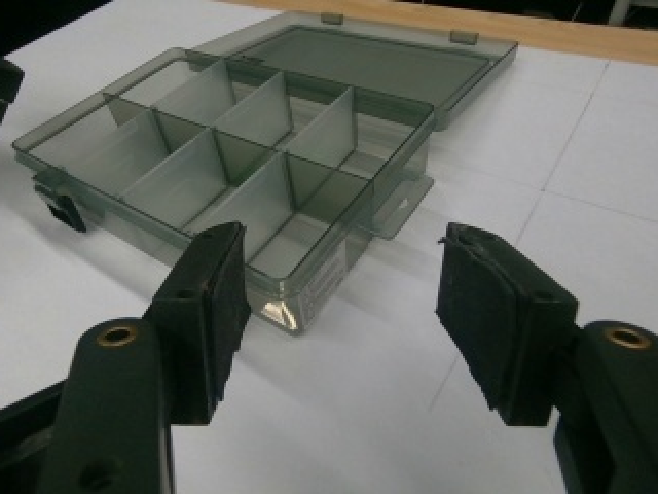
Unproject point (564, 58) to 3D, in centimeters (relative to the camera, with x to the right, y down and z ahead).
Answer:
(16.7, -13.4, 32.5)

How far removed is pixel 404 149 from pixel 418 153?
20 millimetres

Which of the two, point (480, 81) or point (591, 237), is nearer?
point (591, 237)

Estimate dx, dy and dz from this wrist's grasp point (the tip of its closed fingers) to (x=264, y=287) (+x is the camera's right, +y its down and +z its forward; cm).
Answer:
(-2.7, 0.8, 5.2)

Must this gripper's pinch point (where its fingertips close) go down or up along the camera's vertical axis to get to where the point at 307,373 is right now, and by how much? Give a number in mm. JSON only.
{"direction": "down", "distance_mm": 44}

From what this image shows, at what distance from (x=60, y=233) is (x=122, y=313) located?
0.261 feet

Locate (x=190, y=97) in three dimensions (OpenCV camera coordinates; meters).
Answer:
(-0.086, -0.092, 0.272)

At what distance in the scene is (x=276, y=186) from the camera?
215mm

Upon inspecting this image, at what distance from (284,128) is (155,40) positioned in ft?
0.752

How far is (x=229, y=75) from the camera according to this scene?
11.40 inches

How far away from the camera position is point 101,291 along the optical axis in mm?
216

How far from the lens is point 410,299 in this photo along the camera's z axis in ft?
0.652

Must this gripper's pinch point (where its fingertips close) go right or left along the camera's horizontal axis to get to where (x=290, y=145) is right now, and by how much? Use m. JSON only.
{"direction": "left", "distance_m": 0.022}

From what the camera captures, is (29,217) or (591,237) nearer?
(591,237)

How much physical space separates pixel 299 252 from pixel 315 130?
0.063 metres

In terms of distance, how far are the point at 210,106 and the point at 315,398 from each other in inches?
7.99

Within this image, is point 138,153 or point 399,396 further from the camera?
point 138,153

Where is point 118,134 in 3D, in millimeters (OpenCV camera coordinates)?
(-115, -61, 238)

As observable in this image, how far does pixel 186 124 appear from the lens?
240mm

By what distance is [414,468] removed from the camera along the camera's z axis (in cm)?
15.3

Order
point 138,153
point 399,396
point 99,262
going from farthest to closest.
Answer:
point 138,153 > point 99,262 > point 399,396

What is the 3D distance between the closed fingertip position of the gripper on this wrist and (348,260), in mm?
89

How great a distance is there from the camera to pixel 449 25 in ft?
1.291

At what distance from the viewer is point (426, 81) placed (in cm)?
31.4

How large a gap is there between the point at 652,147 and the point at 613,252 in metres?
0.089

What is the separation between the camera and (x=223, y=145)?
234 mm

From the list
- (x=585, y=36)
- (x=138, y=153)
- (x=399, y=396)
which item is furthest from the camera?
(x=585, y=36)
